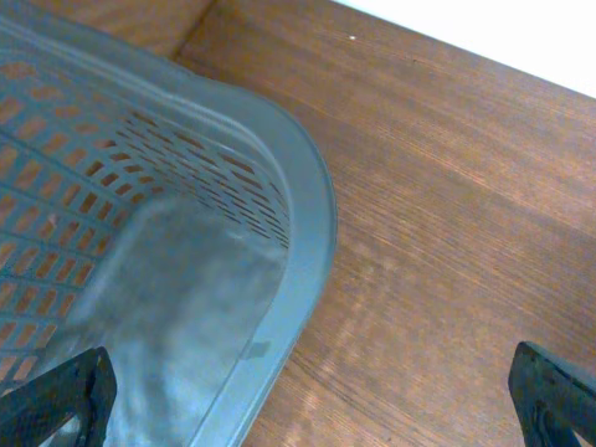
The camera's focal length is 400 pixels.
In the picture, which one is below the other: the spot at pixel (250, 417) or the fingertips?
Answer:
The spot at pixel (250, 417).
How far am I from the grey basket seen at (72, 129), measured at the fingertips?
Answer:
346 millimeters.
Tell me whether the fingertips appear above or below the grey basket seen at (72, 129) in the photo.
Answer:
Below.
